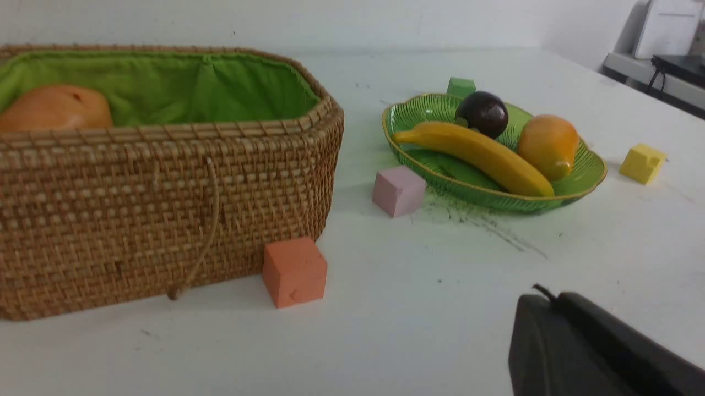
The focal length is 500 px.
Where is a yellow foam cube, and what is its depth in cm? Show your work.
Location: (645, 160)
Endpoints: (635, 180), (651, 147)
Span in pixels = sqrt((651 - 635)^2 + (180 - 147)^2) = 37 px
Real span ≈ 4.4 cm
Distance = focal length * real span / span in pixels = 500 * 4.4 / 37 = 59.5 cm
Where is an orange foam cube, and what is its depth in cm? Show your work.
Location: (294, 270)
Endpoints: (263, 278), (326, 263)
Span in pixels = sqrt((326 - 263)^2 + (278 - 263)^2) = 65 px
Real span ≈ 4.8 cm
Distance = focal length * real span / span in pixels = 500 * 4.8 / 65 = 36.9 cm
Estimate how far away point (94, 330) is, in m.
0.315
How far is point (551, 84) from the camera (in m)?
0.875
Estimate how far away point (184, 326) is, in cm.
32.9
